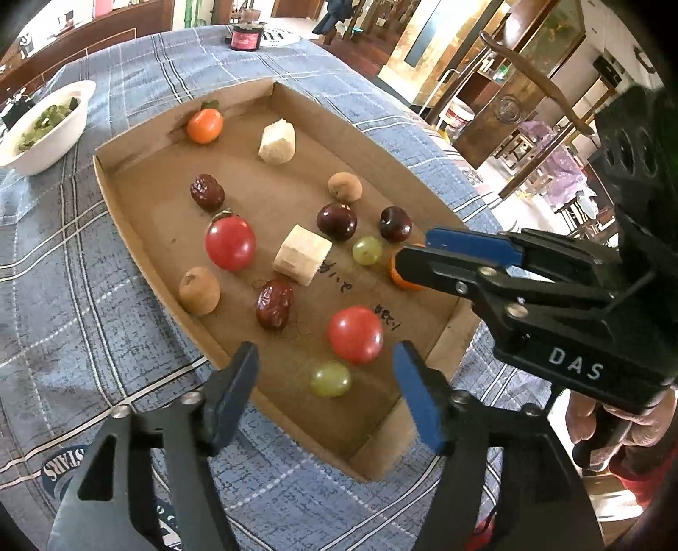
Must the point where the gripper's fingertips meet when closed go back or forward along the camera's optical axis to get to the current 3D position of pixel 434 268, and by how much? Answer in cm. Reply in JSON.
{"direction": "back", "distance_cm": 2.0}

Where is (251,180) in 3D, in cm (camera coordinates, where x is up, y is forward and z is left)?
(8.1, 20.1, 6.2)

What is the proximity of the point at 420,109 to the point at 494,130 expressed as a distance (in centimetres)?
146.0

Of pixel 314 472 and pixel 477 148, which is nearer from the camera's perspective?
pixel 314 472

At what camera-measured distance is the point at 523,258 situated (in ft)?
0.369

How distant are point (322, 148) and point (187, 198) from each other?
141 millimetres

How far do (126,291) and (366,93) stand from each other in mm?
399

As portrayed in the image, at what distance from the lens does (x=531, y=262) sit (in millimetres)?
113

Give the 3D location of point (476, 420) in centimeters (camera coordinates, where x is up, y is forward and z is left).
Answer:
(-4.2, 5.9, -4.4)

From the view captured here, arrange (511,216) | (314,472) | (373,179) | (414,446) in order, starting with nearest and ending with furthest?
(314,472)
(414,446)
(373,179)
(511,216)

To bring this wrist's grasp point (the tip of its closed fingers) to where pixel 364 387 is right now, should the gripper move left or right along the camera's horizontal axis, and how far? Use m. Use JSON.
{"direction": "right", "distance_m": 0.025}

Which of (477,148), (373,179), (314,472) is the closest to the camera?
(314,472)

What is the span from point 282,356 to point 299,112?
23.9 cm

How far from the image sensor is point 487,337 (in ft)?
0.680

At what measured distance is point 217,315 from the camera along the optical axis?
0.152 meters

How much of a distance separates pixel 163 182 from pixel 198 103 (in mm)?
86

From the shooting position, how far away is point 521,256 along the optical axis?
0.111 m

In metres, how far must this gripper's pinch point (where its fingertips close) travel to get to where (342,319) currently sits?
0.025

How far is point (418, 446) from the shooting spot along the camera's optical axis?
0.152 m

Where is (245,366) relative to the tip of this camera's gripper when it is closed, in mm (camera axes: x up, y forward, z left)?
(1, -39, 30)

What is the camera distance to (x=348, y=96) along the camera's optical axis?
1.012 ft

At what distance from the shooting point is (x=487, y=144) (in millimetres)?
630

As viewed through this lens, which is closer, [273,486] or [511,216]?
[273,486]

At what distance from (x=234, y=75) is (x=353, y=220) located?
30.6 centimetres

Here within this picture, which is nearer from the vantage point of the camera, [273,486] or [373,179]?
[273,486]

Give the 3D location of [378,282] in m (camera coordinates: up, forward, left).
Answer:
(-0.003, 0.194, -0.040)

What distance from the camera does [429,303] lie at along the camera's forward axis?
202 mm
